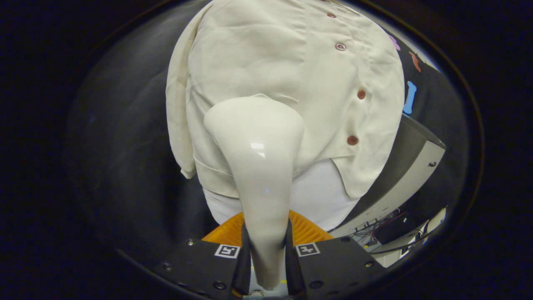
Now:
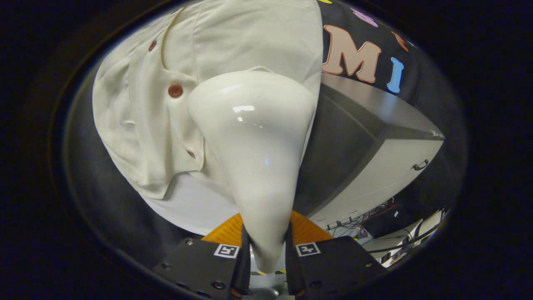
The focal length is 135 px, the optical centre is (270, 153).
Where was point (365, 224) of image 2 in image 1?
[376, 232]
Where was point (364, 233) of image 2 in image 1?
[374, 240]
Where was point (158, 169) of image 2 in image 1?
[318, 141]
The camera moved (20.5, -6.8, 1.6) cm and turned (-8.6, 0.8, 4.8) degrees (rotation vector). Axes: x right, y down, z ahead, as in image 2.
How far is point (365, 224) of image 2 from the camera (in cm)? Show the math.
Same point in image 1: (376, 232)
Lens distortion: too large to triangulate
Depth ≈ 73.5 cm
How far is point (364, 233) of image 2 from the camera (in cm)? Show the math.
Same point in image 1: (374, 240)
Lens distortion: too large to triangulate
Depth ≈ 70.2 cm
